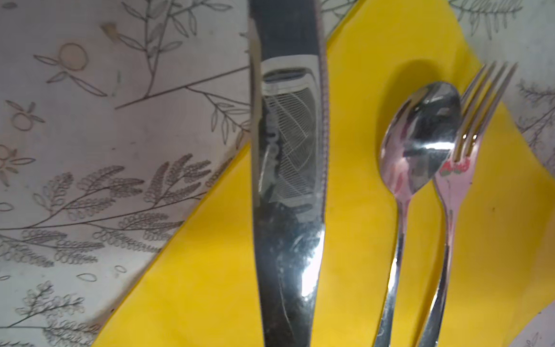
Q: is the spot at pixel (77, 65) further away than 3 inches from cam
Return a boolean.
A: True
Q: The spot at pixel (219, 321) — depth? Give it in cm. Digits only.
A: 14
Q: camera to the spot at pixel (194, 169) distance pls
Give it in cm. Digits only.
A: 13
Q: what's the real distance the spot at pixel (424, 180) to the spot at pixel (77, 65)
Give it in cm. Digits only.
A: 14
